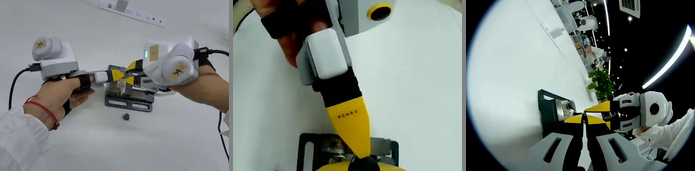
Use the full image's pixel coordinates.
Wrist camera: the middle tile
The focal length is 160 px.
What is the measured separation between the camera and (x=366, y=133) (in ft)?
0.338

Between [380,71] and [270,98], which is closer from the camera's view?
[270,98]

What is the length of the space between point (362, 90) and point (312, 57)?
0.151 meters

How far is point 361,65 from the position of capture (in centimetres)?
25.8

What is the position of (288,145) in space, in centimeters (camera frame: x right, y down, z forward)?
(-7.9, 7.8, 18.5)

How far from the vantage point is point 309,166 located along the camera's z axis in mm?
177

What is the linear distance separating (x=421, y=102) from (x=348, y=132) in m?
0.196

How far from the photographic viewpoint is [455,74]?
0.300 metres

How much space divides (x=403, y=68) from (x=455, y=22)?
36.3cm

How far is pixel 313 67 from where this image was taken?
0.318 ft

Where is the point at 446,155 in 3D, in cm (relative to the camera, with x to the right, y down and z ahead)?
(17.1, 12.4, 21.2)

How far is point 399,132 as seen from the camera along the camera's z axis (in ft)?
0.719

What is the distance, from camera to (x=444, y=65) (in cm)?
30.3

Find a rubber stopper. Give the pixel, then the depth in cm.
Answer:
(365, 163), 11.5 cm

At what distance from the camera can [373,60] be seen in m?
0.267

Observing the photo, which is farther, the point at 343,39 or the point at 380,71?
the point at 380,71

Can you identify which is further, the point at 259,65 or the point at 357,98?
the point at 259,65

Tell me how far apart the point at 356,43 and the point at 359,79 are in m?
0.074
